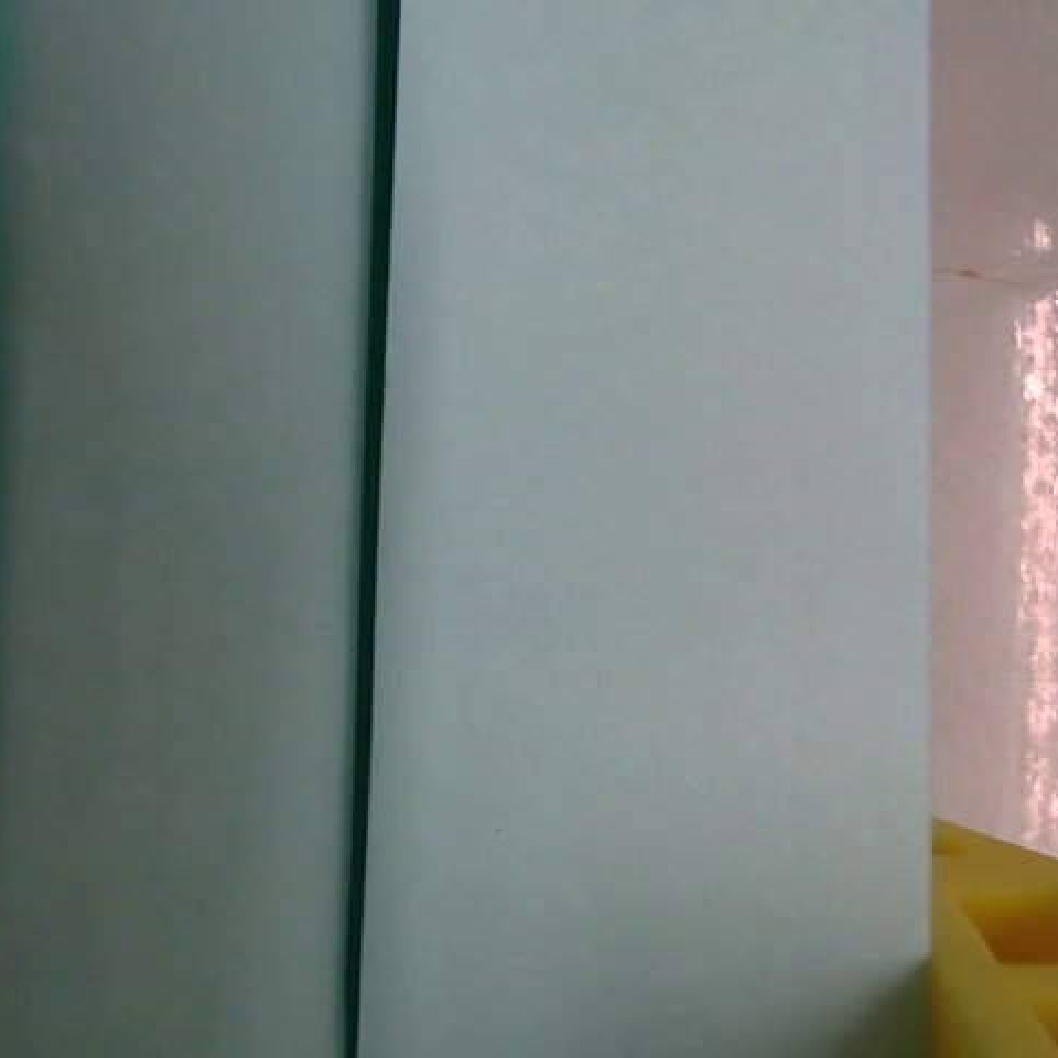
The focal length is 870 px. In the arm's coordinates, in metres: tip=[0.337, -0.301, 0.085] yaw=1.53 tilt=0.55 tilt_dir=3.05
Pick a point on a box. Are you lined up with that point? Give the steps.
Box: pixel (638, 508)
Where the gripper would land: (630, 850)
Offset right in the picture ≈ 0.000 m
Offset up in the picture ≈ 0.033 m
Picture right, in the arm's axes = (cos(yaw), sin(yaw)) = (cos(1.53), sin(1.53)) = (0.041, 0.999)
Picture up, in the arm's axes = (-sin(yaw), cos(yaw)) = (-0.999, 0.041)
Move = offset right × picture right + offset up × picture up = 0.000 × (0.041, 0.999) + 0.033 × (-0.999, 0.041) = (-0.033, 0.001) m
Goal = tip + move = (0.337, -0.301) + (-0.033, 0.001) = (0.304, -0.300) m
Length of the move = √((-0.033)² + 0.001²) = 0.033 m
Lined up (within 0.02 m)? 0.033 ≥ 0.02, so no
